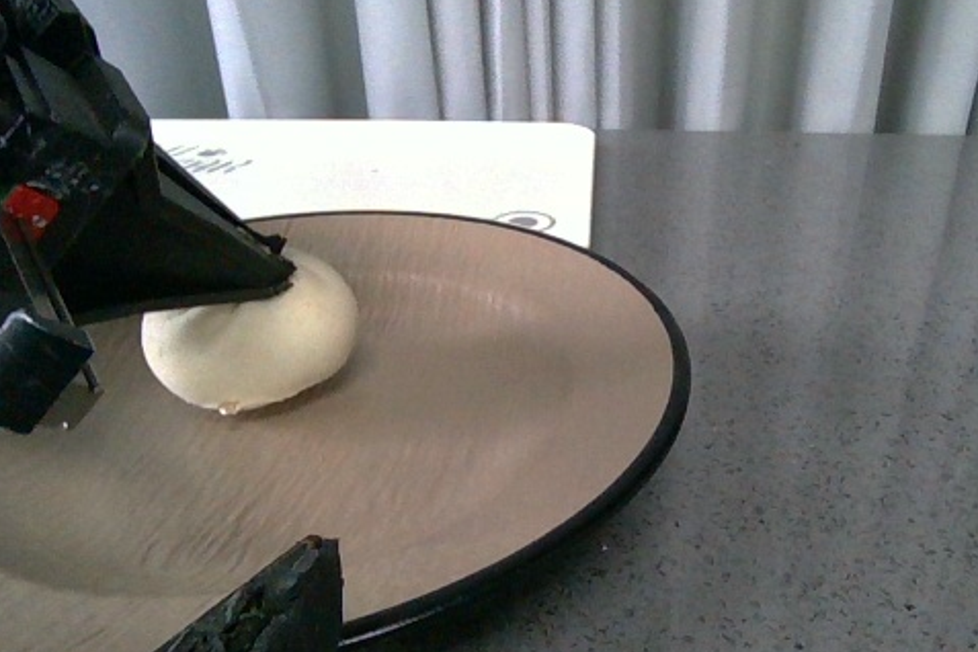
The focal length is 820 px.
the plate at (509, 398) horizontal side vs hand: Left.
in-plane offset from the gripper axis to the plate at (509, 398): Left by 3.3 centimetres; down by 6.0 centimetres.
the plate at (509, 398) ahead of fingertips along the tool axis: 13.6 centimetres.
